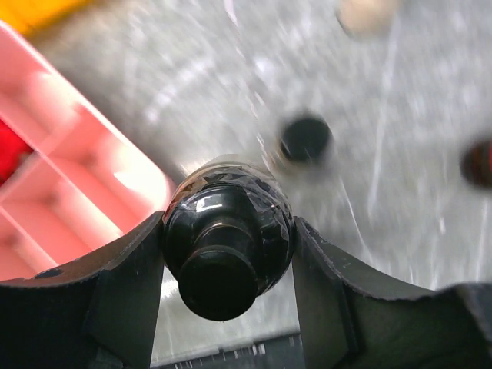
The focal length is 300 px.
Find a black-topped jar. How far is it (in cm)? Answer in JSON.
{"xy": [227, 244], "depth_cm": 10.2}
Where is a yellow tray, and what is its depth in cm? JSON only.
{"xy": [26, 15], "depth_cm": 30.2}
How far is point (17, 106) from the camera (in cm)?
31.5
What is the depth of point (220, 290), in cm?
9.7
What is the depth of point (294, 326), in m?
0.32
